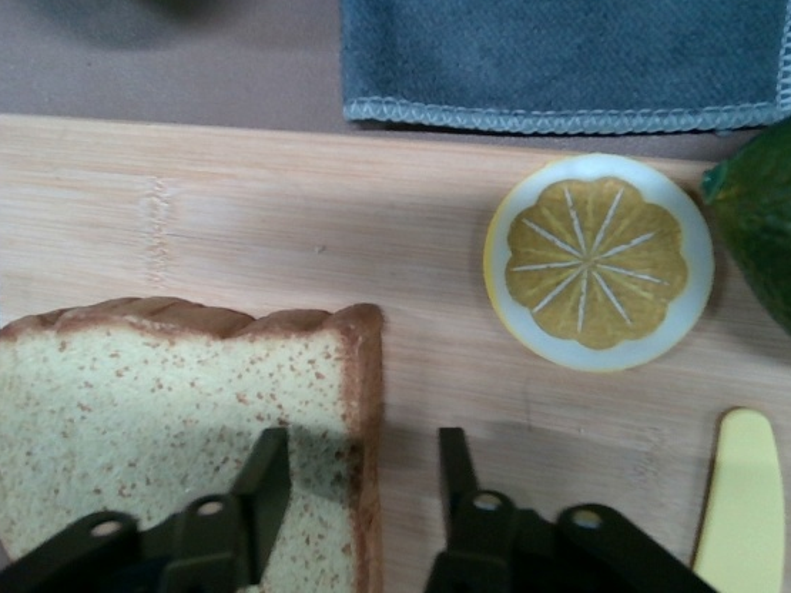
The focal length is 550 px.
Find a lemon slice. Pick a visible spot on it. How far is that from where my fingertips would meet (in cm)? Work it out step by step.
Where the fingertips would meet: at (363, 453), depth ≈ 16.4 cm
Lemon slice: at (600, 247), depth ≈ 14.6 cm
Ahead = object depth - fingertip depth = 14.6 - 16.4 = -1.8 cm
Right of the fingertips ≈ 6.4 cm
Down from the fingertips ≈ -6.1 cm
Straight-line distance = √(ahead² + right² + down²) = √((-1.8)² + 6.4² + (-6.1)²) = 9.0 cm
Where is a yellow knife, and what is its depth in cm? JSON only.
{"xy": [743, 532], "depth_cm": 15.1}
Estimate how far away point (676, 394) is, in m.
0.150
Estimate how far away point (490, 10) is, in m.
0.155
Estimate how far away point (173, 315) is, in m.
0.173
